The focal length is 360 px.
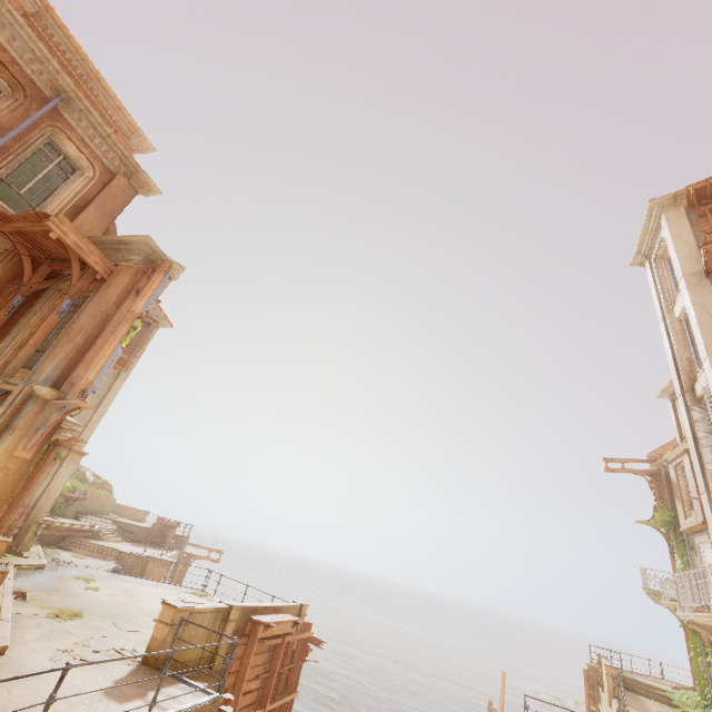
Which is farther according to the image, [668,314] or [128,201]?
[668,314]

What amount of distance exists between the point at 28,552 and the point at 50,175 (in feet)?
52.4

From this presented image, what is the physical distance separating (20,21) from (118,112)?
6.03 m

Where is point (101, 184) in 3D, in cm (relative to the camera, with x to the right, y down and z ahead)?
(-850, -574, 1190)

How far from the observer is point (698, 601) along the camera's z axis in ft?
34.0

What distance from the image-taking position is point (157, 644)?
824cm

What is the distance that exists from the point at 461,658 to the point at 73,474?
266ft

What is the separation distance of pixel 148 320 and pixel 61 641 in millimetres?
14984

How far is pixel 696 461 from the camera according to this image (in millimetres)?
13109

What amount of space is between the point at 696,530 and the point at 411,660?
55685 mm

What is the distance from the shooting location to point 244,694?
11.0 m

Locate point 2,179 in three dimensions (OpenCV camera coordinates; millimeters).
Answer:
(-9790, -4887, 9867)

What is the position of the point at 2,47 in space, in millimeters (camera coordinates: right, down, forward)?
(-9333, -8157, 9406)

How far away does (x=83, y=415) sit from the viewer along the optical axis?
1798 cm

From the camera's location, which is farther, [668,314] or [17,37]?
[668,314]

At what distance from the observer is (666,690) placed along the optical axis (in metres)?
19.3

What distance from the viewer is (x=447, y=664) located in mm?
61938

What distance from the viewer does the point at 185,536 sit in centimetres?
3184

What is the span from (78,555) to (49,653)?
16.0m

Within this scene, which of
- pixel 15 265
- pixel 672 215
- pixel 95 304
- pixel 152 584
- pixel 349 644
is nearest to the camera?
pixel 95 304

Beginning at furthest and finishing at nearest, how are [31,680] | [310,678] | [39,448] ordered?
[310,678], [39,448], [31,680]

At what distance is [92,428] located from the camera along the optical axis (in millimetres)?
18562

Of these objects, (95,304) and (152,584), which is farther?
(152,584)
